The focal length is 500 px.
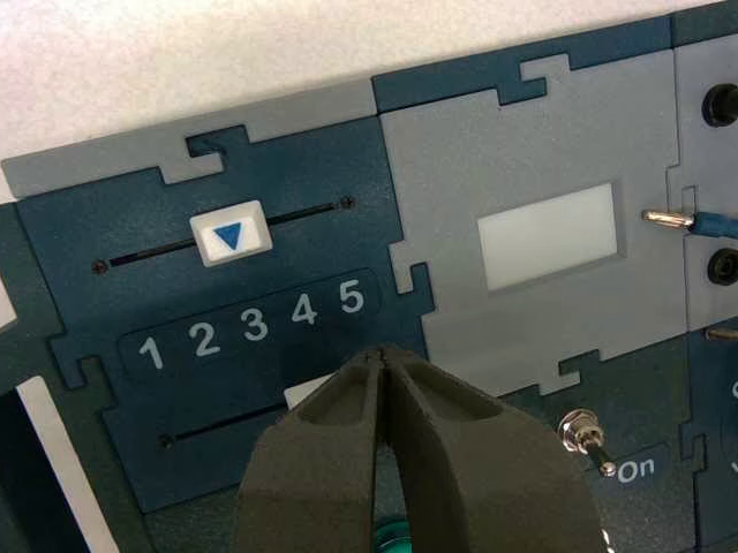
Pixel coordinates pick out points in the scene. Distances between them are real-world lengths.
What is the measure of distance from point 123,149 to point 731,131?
19.1 cm

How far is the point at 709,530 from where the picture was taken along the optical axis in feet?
0.694

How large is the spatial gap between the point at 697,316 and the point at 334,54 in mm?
157

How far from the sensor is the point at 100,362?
0.446 feet

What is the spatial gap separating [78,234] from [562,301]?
148 millimetres

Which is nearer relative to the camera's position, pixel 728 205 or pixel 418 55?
pixel 418 55

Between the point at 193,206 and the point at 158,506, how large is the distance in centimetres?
9.2

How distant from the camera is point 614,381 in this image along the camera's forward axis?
0.183 m

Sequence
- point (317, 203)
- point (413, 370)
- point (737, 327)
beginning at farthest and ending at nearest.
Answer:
point (737, 327) > point (317, 203) > point (413, 370)

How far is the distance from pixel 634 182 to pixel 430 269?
75mm

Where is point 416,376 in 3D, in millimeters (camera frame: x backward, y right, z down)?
(-114, 11, 23)

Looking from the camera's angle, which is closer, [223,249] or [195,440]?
[223,249]

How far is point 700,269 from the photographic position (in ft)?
0.595

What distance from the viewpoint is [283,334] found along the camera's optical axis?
0.147 m

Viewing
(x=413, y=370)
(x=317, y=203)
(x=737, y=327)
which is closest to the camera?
(x=413, y=370)

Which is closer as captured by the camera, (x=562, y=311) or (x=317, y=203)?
(x=317, y=203)

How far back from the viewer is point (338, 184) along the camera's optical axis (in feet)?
0.468

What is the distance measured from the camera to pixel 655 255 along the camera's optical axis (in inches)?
6.91

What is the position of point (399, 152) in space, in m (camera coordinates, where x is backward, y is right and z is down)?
(-0.145, 0.009, -0.036)

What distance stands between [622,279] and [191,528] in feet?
0.537

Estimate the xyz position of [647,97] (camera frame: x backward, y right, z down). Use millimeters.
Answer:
(-162, 88, -57)

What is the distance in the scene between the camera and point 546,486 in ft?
0.233

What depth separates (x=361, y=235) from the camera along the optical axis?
0.147 meters
